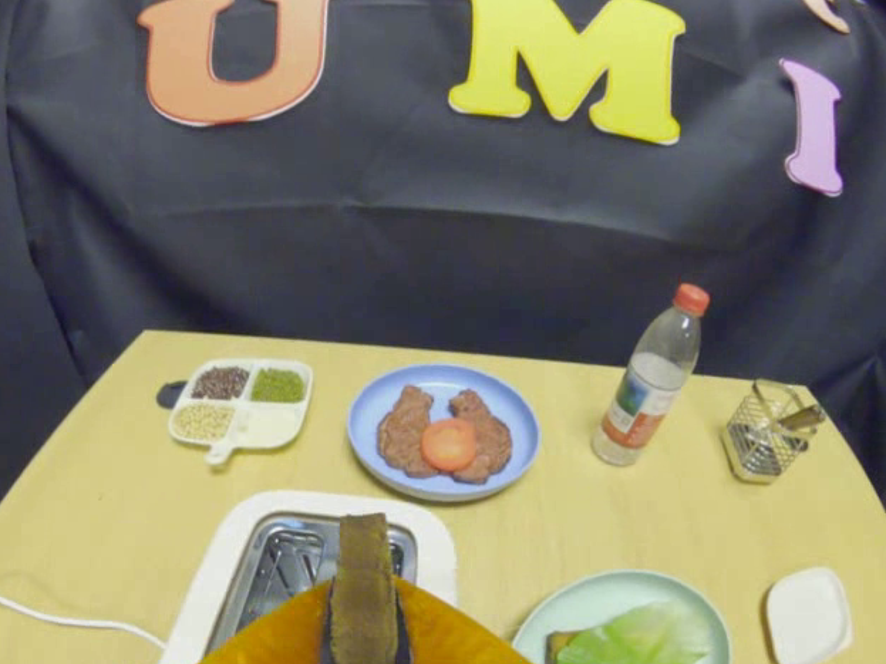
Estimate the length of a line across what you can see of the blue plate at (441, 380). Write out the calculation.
Actual size ≈ 20.6 cm
Edges: (349, 432), (538, 432)
Apparent size = 538 - 349 = 189 px
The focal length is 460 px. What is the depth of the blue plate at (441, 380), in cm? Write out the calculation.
Depth = focal length × actual size / apparent size = 460 × 20.6 / 189 = 50.1 cm
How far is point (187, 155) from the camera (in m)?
0.563
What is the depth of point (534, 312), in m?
0.714
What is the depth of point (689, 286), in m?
0.339
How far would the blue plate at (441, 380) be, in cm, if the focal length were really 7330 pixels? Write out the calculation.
Depth = focal length × actual size / apparent size = 7330 × 20.6 / 189 = 798.9 cm
